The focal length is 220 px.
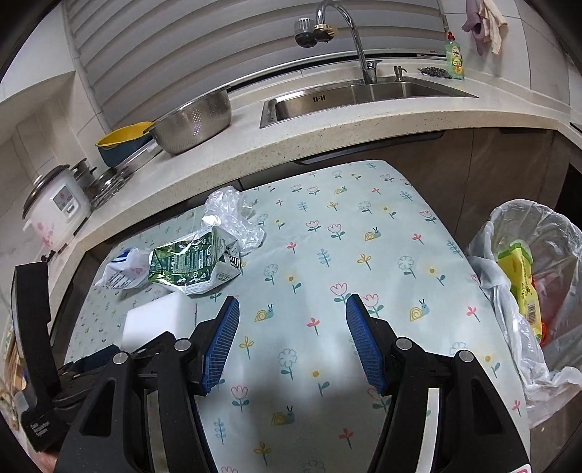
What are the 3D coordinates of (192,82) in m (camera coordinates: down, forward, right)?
(-0.662, 0.676, -0.408)

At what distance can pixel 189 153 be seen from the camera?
0.470 m

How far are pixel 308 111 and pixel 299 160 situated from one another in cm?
49.9

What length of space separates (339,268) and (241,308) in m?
0.105

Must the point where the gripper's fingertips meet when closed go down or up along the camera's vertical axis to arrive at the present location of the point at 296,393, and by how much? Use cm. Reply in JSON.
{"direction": "down", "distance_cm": 7.7}

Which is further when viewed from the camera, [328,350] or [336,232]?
[336,232]

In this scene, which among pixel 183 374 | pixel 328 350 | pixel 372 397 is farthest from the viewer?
pixel 328 350

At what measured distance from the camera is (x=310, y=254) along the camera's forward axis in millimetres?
238

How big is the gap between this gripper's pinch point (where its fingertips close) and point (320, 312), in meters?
0.068

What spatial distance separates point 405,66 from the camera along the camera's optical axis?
2.084 ft

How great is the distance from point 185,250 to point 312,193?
18.9cm

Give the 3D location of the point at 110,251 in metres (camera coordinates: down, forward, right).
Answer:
(0.017, 0.444, -0.470)

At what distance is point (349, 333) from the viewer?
167mm

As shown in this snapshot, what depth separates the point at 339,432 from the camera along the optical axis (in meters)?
0.114

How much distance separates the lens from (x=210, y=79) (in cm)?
68.8

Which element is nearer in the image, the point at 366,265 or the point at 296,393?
the point at 296,393

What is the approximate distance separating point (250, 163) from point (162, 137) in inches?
12.99

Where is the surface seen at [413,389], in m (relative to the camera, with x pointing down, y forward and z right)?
(0.045, 0.052, 0.038)

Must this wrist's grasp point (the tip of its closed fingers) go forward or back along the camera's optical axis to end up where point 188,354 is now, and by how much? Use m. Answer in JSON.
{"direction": "back", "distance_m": 0.059}

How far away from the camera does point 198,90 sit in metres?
0.709

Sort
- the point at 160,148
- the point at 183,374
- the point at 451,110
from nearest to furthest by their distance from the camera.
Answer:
the point at 183,374, the point at 451,110, the point at 160,148

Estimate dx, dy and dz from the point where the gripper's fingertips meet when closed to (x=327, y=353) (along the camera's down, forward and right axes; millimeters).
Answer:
(49, 32, 27)

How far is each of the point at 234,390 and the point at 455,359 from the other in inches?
6.61

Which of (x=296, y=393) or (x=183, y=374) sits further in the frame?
(x=296, y=393)

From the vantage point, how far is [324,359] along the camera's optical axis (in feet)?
0.520

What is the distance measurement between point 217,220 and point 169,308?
122mm

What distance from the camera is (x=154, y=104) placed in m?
0.702
